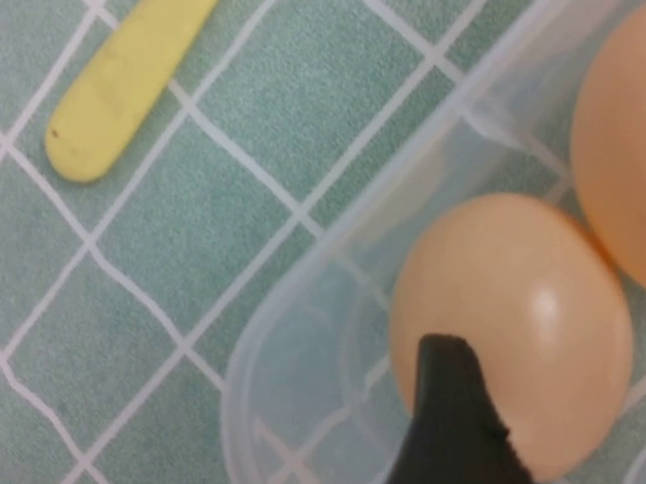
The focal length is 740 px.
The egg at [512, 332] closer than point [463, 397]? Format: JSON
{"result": false}
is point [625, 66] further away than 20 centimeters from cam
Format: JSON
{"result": false}
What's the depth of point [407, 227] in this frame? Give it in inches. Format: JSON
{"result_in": 6.9}
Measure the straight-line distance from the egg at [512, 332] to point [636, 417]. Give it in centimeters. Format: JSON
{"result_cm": 4.9}
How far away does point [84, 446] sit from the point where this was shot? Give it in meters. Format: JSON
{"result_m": 0.213}
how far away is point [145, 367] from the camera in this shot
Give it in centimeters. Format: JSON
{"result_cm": 20.4}
